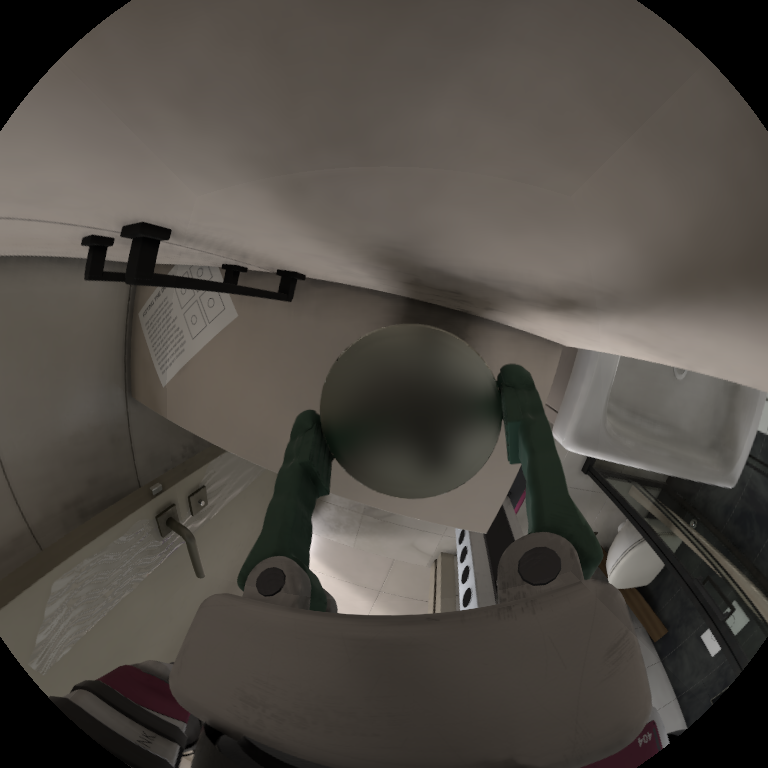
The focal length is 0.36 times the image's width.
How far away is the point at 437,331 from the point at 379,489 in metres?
0.082

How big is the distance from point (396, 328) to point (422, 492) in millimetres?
80

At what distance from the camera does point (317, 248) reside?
0.118 metres

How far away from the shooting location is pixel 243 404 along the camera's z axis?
1.086 feet

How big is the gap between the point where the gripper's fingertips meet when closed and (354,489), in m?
0.231

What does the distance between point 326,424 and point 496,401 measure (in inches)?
3.16

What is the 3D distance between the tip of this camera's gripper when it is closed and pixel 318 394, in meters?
0.196

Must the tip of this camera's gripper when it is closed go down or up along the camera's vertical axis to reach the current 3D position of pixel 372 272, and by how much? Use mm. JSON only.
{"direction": "up", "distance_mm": 84}

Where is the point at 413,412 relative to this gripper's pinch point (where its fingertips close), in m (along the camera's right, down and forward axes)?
(0.000, -0.002, -0.011)

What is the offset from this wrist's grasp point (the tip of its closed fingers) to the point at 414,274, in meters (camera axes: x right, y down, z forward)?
(0.003, -0.072, 0.001)

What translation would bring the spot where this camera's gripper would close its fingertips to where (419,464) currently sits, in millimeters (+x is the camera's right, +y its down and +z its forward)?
(4, 23, -7)

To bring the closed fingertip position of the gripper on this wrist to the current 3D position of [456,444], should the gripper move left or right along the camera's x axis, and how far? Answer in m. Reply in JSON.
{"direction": "right", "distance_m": 0.020}

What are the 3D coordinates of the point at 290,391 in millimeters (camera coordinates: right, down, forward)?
(-111, 9, 315)

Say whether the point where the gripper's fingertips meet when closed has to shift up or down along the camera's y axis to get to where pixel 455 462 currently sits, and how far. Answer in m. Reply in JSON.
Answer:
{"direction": "down", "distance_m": 0.022}

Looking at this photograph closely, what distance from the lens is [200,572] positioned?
357 mm

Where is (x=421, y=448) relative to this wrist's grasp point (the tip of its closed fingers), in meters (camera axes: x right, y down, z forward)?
(0.004, 0.015, -0.009)

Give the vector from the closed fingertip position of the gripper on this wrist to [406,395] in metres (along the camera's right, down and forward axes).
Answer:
(-0.003, -0.010, -0.012)

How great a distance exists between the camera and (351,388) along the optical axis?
0.126 meters

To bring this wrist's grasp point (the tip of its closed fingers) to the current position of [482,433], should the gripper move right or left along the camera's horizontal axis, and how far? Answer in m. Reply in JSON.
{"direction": "right", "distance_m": 0.032}

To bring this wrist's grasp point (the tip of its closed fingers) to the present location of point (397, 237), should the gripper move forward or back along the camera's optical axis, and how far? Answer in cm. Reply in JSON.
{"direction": "back", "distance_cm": 5.6}
